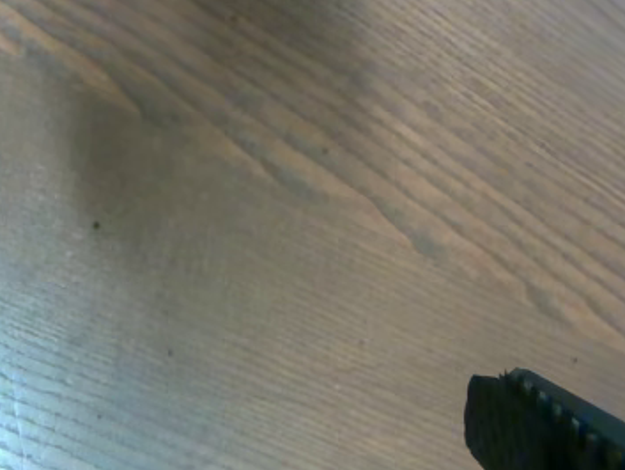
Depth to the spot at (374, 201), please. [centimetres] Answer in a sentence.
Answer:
Measured from the camera, the spot at (374, 201) is 31.5 cm away.
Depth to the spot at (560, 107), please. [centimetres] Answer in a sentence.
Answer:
Measured from the camera, the spot at (560, 107) is 36.9 cm away.
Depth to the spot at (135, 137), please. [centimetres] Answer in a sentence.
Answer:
Measured from the camera, the spot at (135, 137) is 26.3 cm away.
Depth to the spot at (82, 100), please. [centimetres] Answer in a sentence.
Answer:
Measured from the camera, the spot at (82, 100) is 25.3 cm away.
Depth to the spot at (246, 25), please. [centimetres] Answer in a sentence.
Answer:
Measured from the camera, the spot at (246, 25) is 28.7 cm away.
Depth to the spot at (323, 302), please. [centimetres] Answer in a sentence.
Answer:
Measured from the camera, the spot at (323, 302) is 30.2 cm away.
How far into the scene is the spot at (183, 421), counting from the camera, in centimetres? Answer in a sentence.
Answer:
Seen from the camera, the spot at (183, 421) lies at a depth of 27.1 cm.
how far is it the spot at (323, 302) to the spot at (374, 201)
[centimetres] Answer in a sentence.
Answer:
The direct distance between the spot at (323, 302) and the spot at (374, 201) works out to 6.1 cm.
